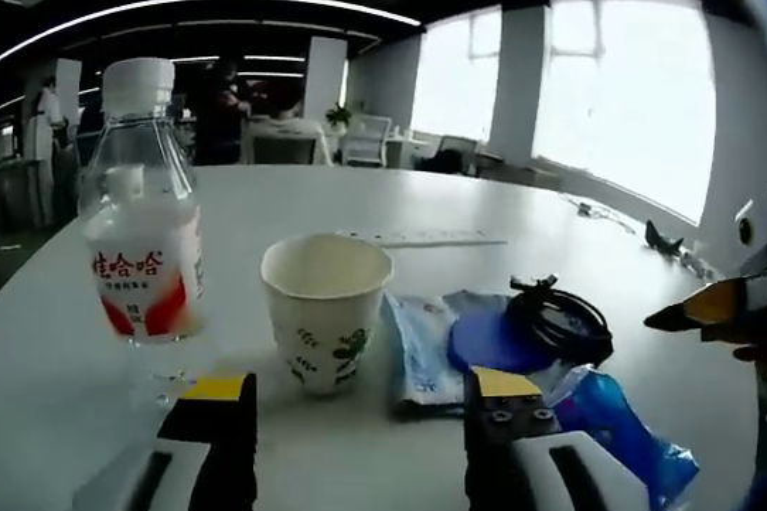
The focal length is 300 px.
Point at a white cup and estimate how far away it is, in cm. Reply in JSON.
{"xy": [324, 312], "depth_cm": 12.7}
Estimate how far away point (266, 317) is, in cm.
22.7
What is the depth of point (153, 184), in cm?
9.0
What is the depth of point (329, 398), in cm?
16.4
